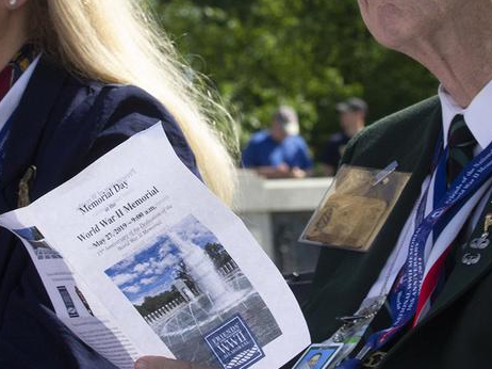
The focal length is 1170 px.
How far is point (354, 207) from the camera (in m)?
3.094
